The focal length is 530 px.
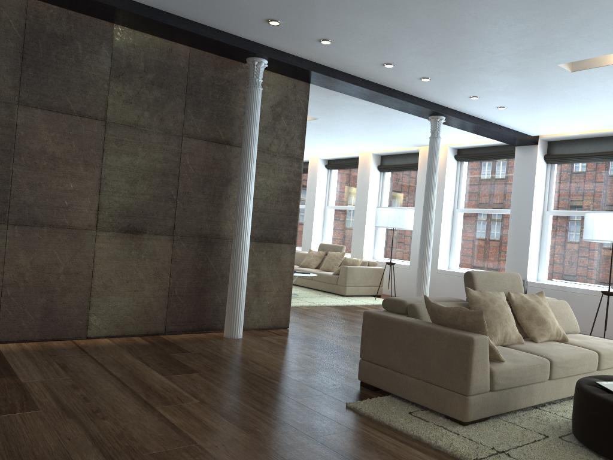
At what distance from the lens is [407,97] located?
6675mm

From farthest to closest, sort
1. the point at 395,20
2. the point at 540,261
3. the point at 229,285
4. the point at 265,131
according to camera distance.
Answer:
the point at 540,261 > the point at 265,131 > the point at 229,285 > the point at 395,20

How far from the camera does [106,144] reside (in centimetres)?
488

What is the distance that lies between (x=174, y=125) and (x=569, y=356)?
408 cm

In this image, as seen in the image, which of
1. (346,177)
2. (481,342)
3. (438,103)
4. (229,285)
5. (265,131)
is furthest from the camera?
(346,177)

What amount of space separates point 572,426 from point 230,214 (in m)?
3.71

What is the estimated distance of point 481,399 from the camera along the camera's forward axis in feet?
11.2

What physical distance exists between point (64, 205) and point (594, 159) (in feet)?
24.4

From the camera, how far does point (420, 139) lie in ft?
31.5

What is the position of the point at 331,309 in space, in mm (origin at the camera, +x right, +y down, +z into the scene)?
(393, 1226, 8205)

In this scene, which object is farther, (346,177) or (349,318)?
(346,177)

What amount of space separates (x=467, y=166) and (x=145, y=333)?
23.3ft

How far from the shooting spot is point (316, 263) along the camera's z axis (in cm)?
1123

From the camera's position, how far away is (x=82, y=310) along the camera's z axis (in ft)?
15.8

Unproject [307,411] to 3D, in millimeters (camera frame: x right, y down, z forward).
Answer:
(10, 1172, 3435)

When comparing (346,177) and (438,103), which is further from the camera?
(346,177)

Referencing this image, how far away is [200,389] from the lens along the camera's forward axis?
12.1 feet

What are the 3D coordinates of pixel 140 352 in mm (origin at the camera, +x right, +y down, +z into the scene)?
(-1428, 1052, 4562)

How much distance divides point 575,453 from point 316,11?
3704mm

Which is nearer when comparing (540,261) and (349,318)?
(349,318)

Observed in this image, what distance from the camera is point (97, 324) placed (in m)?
4.91

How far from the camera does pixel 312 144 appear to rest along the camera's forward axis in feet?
36.6

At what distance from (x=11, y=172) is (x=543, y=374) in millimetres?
4492
